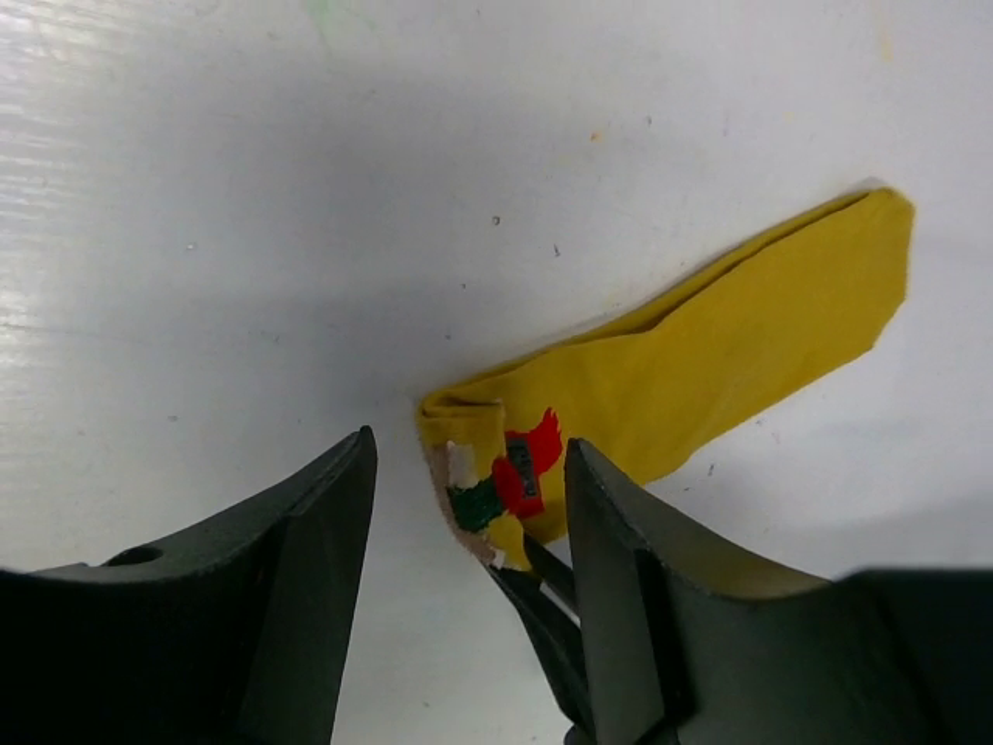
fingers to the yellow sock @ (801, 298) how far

19 cm.

